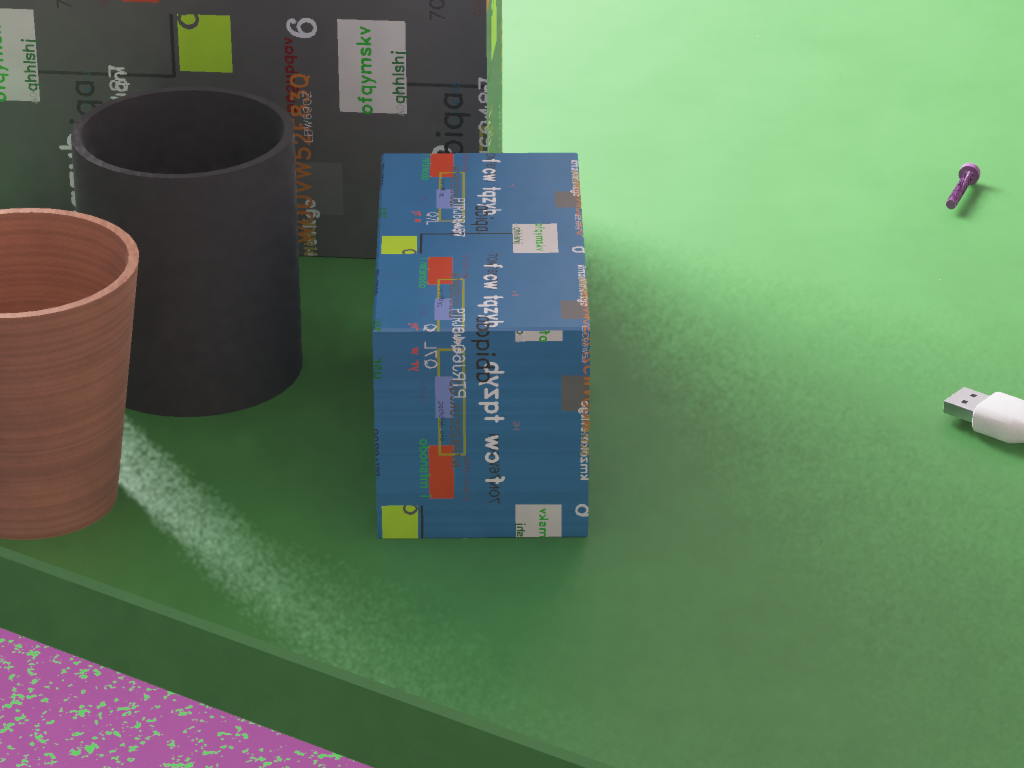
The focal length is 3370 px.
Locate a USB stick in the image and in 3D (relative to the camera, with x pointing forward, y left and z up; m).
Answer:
[989, 413], at (1.060, -0.150, -0.009)

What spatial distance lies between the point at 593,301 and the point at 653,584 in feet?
0.599

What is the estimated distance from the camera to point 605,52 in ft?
4.389

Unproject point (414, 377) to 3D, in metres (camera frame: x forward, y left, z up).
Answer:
(0.983, 0.028, 0.002)

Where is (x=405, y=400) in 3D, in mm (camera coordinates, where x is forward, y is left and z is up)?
(987, 31, -5)

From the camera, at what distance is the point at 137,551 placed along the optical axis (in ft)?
3.295

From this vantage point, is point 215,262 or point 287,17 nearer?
point 215,262

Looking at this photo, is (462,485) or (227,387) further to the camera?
(227,387)

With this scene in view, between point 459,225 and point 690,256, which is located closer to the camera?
point 459,225

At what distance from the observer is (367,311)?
114.1cm

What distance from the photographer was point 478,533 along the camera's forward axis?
1.009 metres

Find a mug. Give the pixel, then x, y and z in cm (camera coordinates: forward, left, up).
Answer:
(200, 242), at (104.8, 9.7, 4.4)

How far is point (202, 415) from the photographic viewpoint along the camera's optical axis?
1077 mm

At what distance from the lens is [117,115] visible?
1.089m

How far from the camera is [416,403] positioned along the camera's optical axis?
0.987 m

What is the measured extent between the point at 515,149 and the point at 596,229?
7.4 centimetres

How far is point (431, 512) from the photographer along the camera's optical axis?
1.005 meters

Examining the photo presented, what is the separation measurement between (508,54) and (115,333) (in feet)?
1.262

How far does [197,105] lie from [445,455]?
0.567ft
